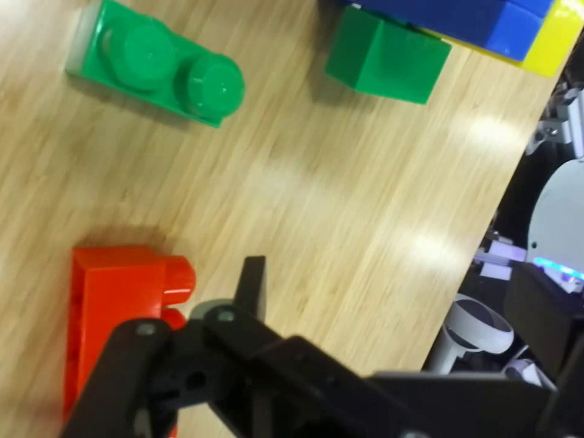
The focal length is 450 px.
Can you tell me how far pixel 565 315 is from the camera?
0.124 metres

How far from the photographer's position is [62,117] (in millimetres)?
207

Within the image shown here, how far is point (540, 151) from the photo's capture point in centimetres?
56.4

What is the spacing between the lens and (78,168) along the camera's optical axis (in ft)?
0.710

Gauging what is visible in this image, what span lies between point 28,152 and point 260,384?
0.168 meters

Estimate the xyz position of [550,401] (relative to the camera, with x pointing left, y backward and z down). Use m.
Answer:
(-0.045, -0.077, 0.032)

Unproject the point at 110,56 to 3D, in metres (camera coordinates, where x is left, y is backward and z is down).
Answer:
(0.066, -0.166, -0.059)

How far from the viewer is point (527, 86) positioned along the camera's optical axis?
0.419 meters

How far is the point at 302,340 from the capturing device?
98 millimetres

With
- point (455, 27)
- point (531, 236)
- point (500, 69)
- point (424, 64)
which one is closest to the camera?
point (455, 27)

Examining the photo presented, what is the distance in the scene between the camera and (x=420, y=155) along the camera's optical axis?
0.355 meters

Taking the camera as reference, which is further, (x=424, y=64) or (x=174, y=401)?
(x=424, y=64)

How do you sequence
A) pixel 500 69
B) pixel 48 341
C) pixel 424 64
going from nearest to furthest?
pixel 48 341 < pixel 424 64 < pixel 500 69

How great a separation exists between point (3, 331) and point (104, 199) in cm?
7.7

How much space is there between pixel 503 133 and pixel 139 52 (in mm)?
360

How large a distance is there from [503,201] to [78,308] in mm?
502

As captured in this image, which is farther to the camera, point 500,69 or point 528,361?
point 528,361

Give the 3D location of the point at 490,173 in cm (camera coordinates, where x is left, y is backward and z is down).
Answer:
(-19.1, -42.2, -4.4)

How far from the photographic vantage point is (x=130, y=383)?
0.294 ft

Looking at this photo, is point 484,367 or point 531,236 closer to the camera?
point 531,236

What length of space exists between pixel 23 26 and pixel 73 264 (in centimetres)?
10.8

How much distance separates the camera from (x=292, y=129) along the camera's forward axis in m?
0.279

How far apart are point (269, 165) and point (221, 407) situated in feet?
0.594
